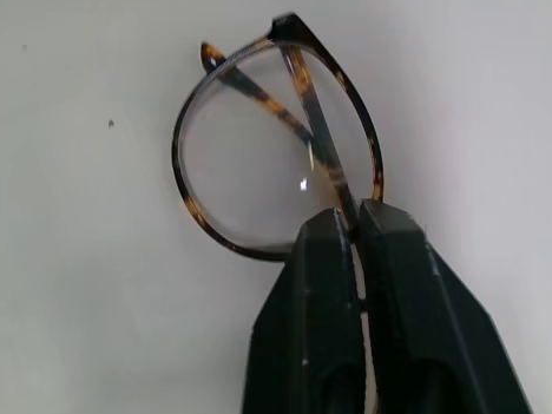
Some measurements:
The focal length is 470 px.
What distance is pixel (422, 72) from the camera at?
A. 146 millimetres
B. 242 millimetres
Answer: A
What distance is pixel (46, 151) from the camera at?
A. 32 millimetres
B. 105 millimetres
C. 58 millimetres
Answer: B
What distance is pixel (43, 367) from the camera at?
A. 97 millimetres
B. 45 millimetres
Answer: A
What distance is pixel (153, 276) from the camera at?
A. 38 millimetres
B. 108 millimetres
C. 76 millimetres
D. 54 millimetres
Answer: B
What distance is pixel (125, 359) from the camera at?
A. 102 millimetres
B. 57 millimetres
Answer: A
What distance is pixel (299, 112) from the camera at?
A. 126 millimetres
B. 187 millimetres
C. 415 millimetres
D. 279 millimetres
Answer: A
